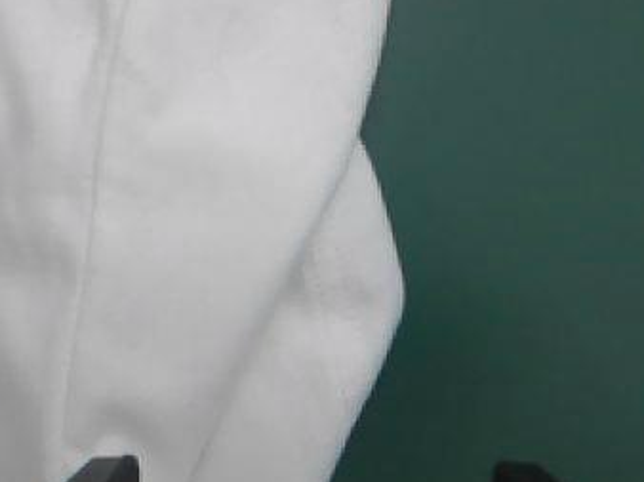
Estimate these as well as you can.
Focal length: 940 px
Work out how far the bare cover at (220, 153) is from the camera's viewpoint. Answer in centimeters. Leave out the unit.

20

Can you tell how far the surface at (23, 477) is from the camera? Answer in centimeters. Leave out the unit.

21

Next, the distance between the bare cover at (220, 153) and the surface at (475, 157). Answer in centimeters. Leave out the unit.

6

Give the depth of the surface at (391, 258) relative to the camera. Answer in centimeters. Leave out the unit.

22

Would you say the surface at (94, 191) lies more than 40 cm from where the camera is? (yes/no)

no

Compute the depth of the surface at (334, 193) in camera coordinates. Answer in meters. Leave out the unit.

0.21

